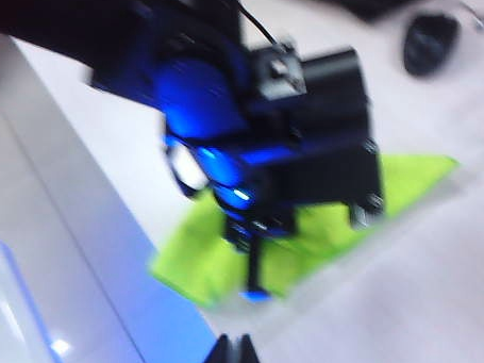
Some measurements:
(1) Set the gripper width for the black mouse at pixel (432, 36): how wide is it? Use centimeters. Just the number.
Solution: 5.4
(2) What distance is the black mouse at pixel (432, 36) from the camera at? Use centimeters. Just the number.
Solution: 56.0
